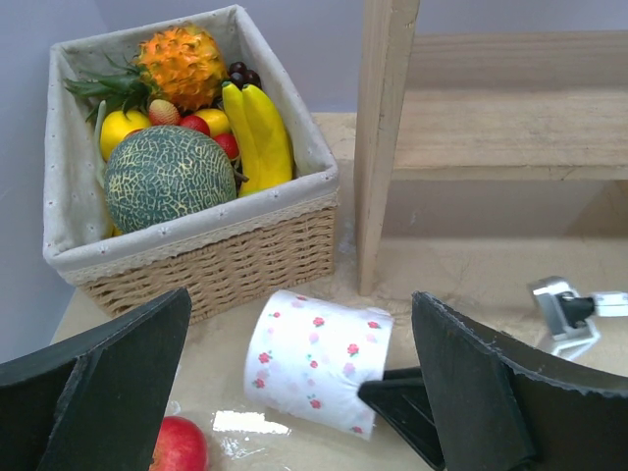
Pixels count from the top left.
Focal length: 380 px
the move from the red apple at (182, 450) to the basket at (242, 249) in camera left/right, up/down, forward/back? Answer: 0.039 m to the right; 0.167 m up; 0.061 m forward
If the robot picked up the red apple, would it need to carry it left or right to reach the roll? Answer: right
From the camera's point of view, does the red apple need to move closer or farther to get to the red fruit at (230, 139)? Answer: farther
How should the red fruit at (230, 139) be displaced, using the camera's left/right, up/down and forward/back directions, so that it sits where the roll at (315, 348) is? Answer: 0.108 m to the right; 0.216 m down; 0.156 m back
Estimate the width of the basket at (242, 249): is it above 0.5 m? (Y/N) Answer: N
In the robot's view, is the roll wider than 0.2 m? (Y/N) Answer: N
